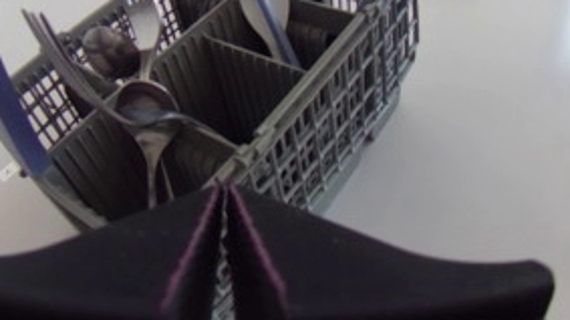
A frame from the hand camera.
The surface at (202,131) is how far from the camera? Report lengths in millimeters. Estimated at 184 millimeters.
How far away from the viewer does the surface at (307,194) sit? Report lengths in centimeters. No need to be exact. It's roughly 22 centimeters from the lens.
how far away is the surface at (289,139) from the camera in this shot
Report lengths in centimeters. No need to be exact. 19 centimeters, roughly.
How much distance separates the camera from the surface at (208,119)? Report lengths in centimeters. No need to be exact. Depth: 25 centimeters.
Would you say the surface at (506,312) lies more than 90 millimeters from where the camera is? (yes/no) no
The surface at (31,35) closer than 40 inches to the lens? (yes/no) yes
